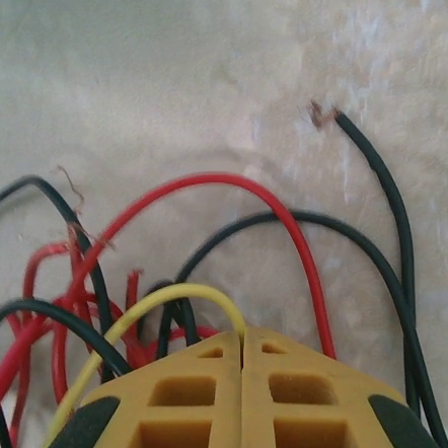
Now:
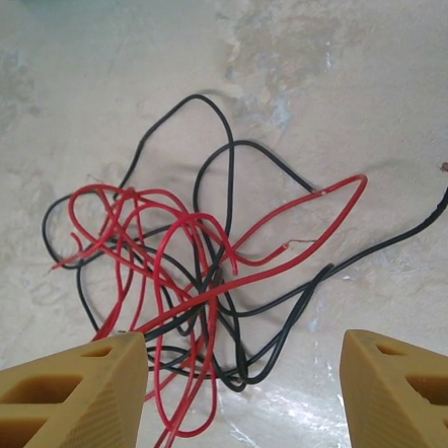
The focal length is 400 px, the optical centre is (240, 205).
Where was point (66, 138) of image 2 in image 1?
out of view
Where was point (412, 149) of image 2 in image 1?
out of view
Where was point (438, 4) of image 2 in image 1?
out of view
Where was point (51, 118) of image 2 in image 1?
out of view
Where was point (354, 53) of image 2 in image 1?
out of view
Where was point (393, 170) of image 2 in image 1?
out of view
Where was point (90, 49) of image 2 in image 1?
out of view
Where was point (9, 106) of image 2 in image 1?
out of view
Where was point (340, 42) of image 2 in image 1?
out of view
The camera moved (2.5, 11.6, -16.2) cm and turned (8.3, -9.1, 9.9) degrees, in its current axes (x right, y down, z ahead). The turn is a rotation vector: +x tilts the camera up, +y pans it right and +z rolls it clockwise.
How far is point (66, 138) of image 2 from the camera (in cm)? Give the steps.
Same point in image 1: out of view, so can't triangulate
Estimated depth ≈ 36.0 cm
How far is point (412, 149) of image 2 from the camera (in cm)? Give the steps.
Same point in image 1: out of view, so can't triangulate
Estimated depth ≈ 21.8 cm
